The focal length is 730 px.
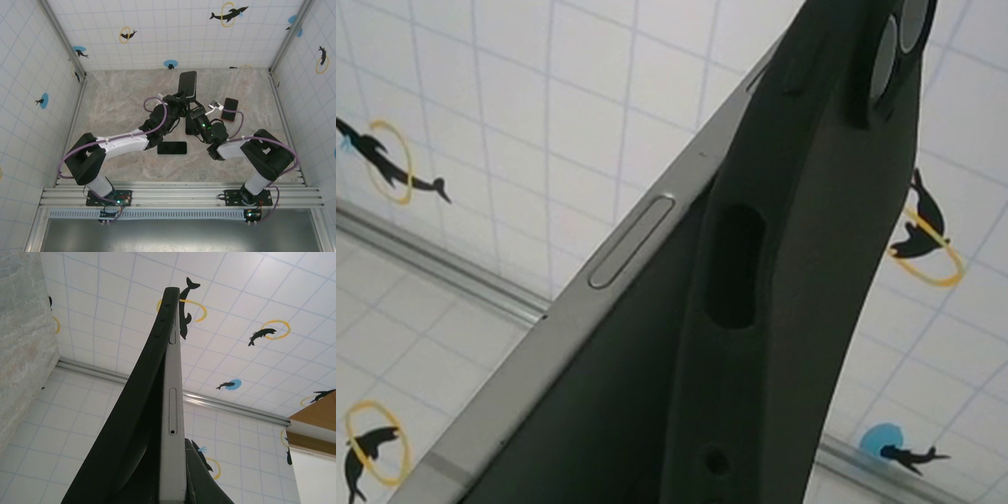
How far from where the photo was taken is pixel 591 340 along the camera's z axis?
0.088 m

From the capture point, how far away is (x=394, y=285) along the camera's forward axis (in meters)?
0.935

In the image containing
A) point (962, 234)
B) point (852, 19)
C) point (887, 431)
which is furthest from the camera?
point (887, 431)

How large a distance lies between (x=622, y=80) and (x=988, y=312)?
14.71 inches

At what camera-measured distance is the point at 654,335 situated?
9.9 centimetres

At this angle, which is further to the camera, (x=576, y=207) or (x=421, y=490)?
(x=576, y=207)

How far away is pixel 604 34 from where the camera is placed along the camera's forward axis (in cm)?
61.5

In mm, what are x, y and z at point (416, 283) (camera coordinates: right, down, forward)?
(-331, 42, 941)

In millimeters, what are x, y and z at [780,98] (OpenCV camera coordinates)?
(15, -22, 104)

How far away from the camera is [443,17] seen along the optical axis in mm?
688

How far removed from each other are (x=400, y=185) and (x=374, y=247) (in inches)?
4.69

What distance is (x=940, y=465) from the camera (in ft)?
2.527

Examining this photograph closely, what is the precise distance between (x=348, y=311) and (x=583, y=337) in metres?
0.906

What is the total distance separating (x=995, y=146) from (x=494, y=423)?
51.2 centimetres

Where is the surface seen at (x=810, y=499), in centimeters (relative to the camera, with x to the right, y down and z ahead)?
(15.9, 28.3, 80.4)

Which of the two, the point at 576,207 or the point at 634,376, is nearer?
the point at 634,376

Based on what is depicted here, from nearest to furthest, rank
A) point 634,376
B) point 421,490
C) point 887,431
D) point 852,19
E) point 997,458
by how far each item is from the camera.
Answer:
point 421,490
point 634,376
point 852,19
point 997,458
point 887,431

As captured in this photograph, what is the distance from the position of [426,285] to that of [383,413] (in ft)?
0.620

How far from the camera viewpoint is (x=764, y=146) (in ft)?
0.321

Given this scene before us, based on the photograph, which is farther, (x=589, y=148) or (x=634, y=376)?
(x=589, y=148)

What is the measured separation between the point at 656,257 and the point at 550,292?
81.7 cm

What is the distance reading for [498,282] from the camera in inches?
36.40

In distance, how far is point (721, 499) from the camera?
2.70 inches
